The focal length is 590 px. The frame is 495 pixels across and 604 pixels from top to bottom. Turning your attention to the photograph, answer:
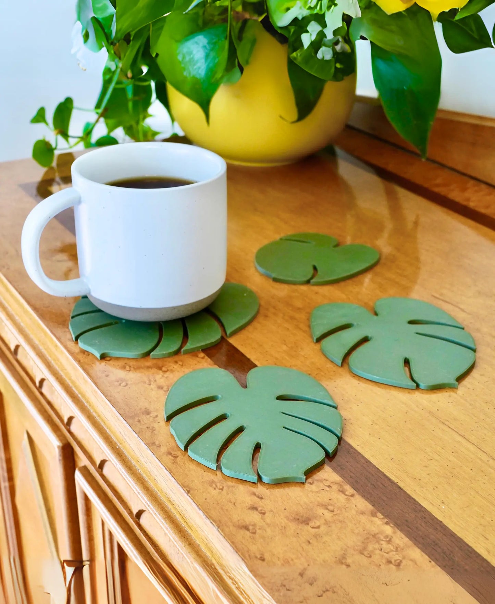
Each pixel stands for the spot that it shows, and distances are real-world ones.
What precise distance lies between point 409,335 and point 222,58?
0.97 feet

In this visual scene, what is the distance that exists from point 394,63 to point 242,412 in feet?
1.20

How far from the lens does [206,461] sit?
0.32 metres

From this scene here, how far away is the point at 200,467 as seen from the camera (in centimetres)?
32

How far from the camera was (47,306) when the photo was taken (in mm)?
458

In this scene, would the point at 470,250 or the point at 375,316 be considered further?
the point at 470,250

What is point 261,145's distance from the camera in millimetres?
676

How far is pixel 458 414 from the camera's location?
0.36m

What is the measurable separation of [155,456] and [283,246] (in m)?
0.27

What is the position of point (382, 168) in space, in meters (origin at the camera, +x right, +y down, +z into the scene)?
(0.17, -0.16, 0.73)

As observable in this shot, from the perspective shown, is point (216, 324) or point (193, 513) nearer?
point (193, 513)

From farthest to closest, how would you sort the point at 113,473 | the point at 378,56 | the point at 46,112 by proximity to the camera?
the point at 46,112, the point at 378,56, the point at 113,473

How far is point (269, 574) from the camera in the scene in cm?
26

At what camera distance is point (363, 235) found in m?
0.58

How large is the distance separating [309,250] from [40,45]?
776 mm

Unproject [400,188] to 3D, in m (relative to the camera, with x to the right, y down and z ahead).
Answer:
(0.18, -0.13, 0.68)

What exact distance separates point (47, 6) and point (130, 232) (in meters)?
0.84

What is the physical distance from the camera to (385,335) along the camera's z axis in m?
0.42

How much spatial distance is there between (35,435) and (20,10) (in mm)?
814

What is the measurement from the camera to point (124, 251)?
388mm

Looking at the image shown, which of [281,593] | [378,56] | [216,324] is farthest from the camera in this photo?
[378,56]

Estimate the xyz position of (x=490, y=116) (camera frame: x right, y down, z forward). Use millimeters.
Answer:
(271, -206, 658)

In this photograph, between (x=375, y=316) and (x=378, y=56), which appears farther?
(x=378, y=56)
